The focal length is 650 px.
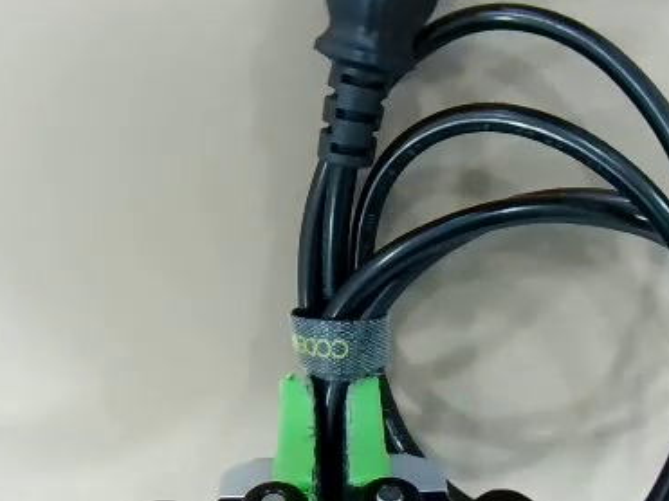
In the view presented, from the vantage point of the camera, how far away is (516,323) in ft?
0.569

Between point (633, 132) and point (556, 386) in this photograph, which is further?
point (556, 386)

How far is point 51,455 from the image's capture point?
18.3cm

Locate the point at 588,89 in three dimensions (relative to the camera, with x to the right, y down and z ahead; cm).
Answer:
(6.4, -4.1, 15.3)

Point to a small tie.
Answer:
(338, 345)

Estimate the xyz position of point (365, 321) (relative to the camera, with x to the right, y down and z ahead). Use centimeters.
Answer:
(0.7, 1.6, 14.2)

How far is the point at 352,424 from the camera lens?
0.430 ft

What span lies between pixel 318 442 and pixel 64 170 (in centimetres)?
9.1

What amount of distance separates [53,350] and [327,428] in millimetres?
84

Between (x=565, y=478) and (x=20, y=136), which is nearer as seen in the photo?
(x=20, y=136)

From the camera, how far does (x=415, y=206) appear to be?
0.161m

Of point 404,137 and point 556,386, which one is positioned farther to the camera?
point 556,386

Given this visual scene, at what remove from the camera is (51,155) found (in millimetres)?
153

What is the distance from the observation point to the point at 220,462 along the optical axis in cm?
18.5

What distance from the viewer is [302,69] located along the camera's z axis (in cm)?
14.9

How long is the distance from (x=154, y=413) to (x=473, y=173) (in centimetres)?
11.0

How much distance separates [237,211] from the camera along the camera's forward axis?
0.525 ft

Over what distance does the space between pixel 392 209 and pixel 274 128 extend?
3.5 centimetres
